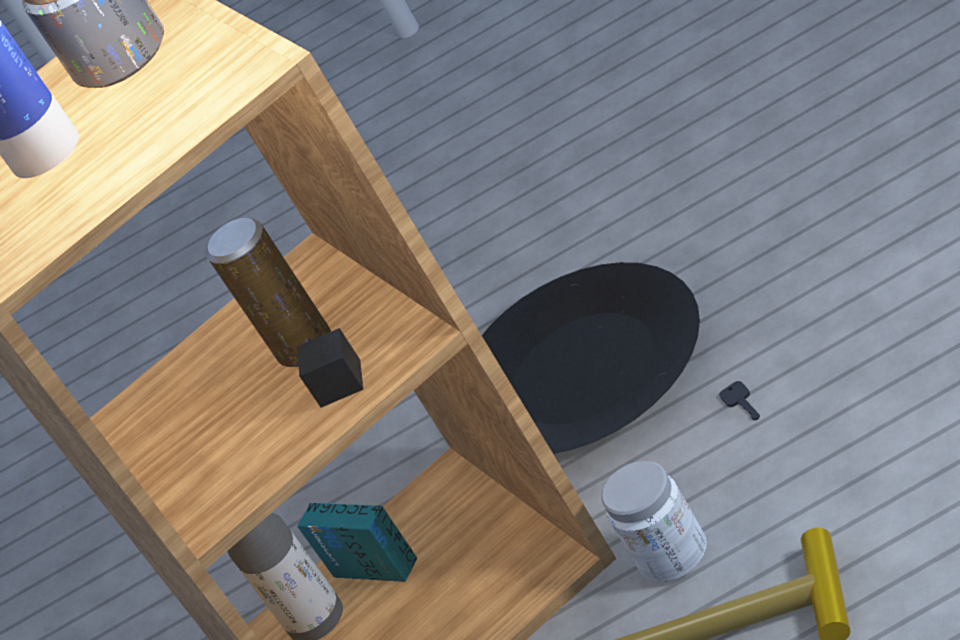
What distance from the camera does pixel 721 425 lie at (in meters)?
2.286

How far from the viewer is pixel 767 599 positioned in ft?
6.800

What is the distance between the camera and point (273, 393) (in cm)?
208.6

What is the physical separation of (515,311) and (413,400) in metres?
0.138

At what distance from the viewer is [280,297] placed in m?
2.048

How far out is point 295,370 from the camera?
2096 millimetres

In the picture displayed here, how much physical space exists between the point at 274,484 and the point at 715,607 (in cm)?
39.5

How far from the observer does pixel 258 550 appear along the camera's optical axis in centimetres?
222.2

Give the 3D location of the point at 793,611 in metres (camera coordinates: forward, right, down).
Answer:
(2.084, 0.266, 0.247)

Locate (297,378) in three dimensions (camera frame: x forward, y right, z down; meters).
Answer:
(2.087, -0.155, 0.050)

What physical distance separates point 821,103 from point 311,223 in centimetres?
63.8

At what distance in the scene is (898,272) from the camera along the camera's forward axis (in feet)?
7.649

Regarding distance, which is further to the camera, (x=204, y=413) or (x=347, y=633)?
(x=347, y=633)

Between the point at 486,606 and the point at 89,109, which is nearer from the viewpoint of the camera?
the point at 89,109

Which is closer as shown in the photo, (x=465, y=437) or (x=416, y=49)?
(x=465, y=437)

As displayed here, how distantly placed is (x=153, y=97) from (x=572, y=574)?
60.1 cm

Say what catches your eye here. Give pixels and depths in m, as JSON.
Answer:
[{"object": "plate", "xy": [595, 348], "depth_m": 2.437}, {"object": "key", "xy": [738, 397], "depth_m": 2.297}]

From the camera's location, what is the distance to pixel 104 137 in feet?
6.250
